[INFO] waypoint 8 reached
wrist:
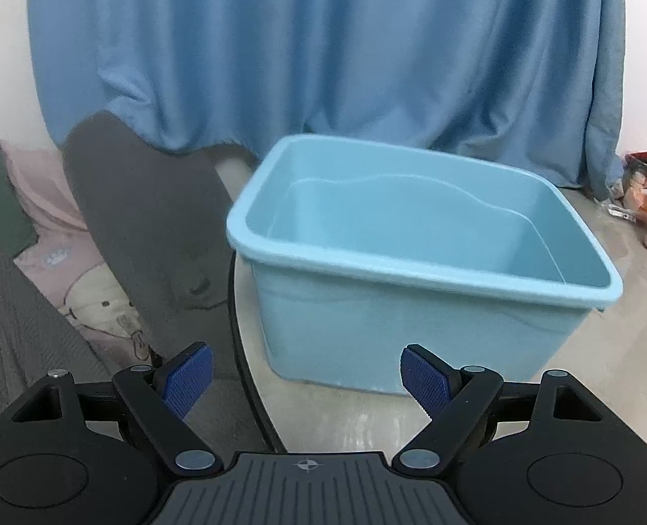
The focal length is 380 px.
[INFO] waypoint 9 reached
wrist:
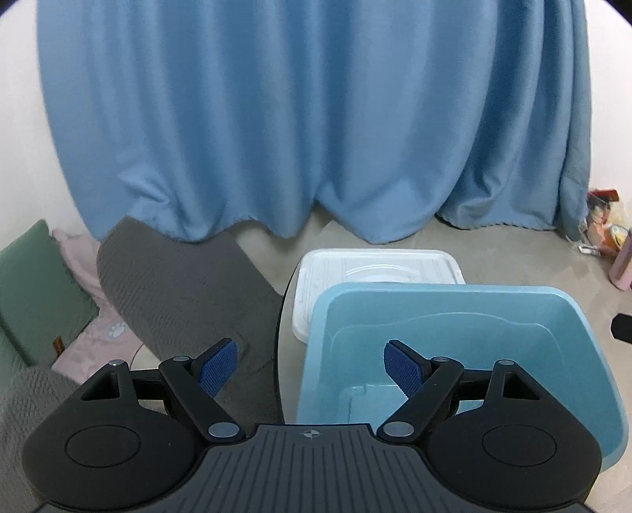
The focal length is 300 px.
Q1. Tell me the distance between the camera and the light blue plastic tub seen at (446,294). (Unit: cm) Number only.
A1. 29

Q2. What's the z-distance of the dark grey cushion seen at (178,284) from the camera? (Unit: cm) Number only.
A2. 65

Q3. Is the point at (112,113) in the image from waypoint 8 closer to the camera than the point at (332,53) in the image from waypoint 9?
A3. No.

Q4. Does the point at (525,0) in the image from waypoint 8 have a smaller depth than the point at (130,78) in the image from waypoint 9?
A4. No.

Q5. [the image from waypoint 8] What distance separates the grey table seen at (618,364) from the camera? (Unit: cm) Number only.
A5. 39

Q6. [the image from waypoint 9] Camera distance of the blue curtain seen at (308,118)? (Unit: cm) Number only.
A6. 63

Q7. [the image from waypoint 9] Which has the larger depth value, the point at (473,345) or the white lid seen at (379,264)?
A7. white lid seen at (379,264)

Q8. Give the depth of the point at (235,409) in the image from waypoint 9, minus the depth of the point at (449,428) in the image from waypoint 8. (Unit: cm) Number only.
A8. 61

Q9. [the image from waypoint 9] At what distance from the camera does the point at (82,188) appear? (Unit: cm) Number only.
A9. 67

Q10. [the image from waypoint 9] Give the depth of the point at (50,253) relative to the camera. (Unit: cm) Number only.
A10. 85

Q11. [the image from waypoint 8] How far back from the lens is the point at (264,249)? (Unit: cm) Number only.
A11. 24

